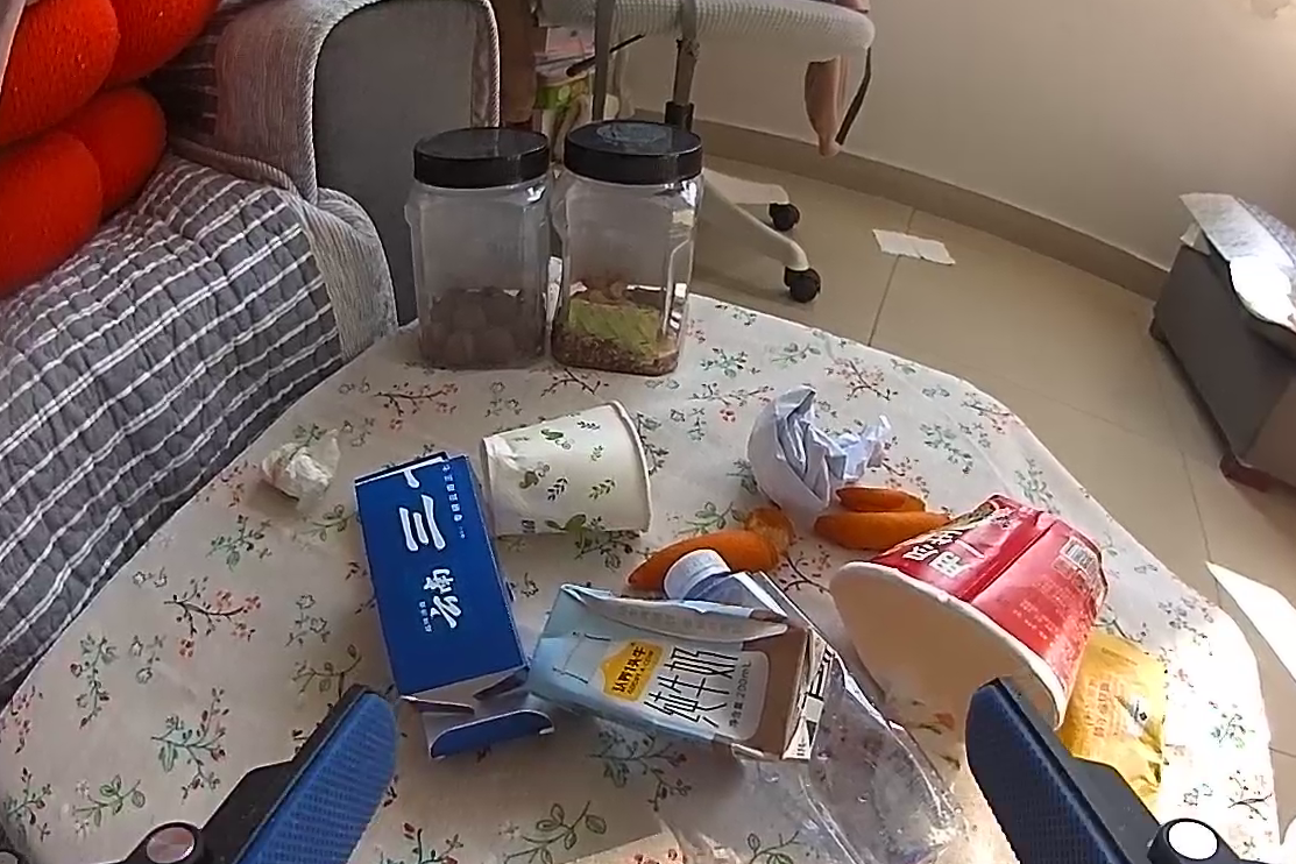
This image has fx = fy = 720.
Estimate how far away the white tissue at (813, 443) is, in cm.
38.8
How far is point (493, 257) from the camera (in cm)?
44.1
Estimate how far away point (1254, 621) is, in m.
0.742
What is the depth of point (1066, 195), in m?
1.495
